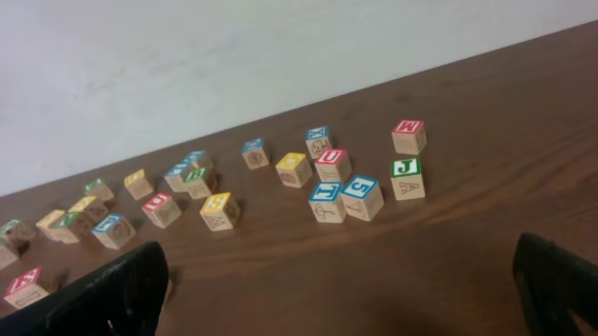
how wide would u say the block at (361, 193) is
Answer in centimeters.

4.1 centimeters

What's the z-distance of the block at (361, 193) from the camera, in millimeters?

330 millimeters

